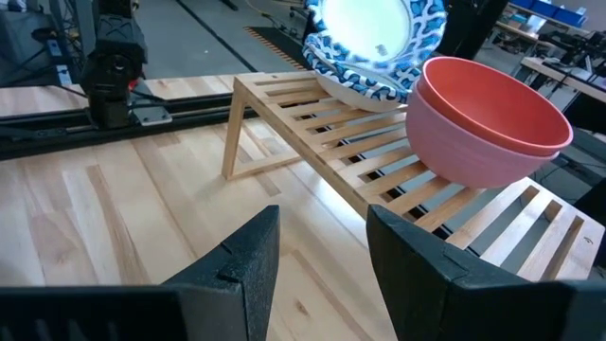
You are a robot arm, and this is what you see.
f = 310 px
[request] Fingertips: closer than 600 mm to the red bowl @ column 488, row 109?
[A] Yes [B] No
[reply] [A] Yes
